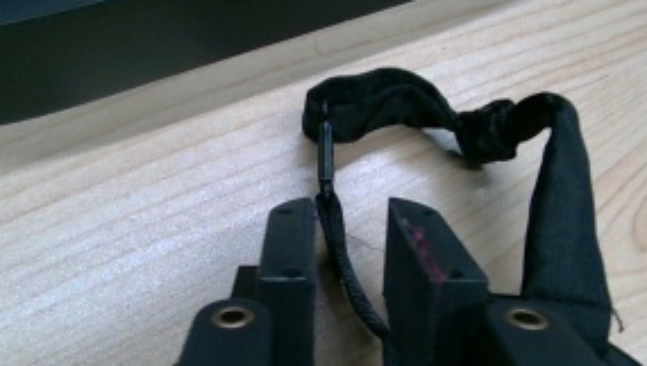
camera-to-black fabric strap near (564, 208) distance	9 cm.
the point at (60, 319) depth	10 cm.
